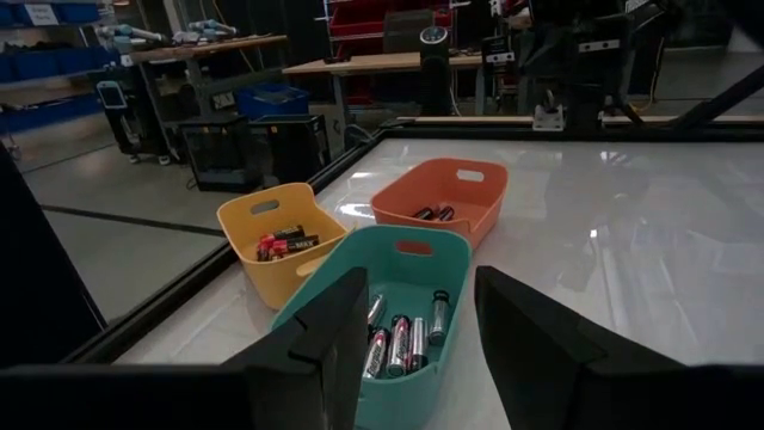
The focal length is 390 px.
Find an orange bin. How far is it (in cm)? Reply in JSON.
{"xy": [444, 169], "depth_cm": 49.2}
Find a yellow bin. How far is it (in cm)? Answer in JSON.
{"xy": [277, 283], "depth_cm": 34.0}
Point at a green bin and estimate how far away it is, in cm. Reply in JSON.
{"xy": [412, 240], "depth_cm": 32.6}
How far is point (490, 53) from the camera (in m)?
0.558
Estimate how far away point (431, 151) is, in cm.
69.0
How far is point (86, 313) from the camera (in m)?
1.237
